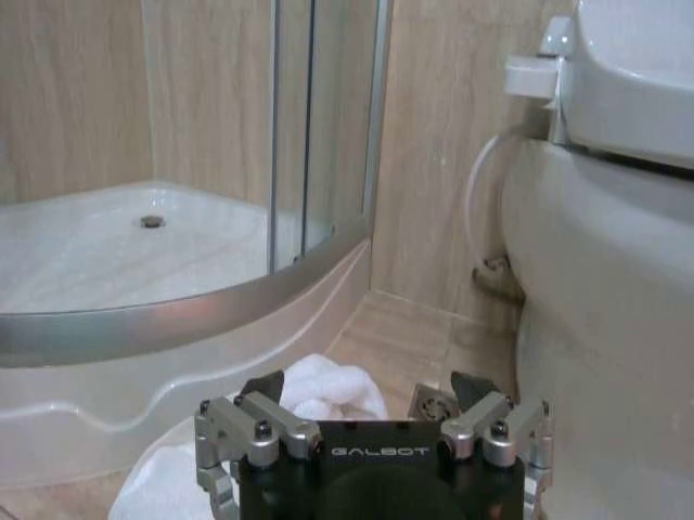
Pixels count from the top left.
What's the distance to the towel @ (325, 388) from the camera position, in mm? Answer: 442 millimetres
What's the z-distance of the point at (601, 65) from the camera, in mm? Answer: 375 millimetres
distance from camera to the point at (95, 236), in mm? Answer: 944 millimetres
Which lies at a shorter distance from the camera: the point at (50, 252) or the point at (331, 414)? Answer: the point at (331, 414)
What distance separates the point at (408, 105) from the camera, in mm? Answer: 939 millimetres
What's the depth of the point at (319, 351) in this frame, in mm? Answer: 787 millimetres
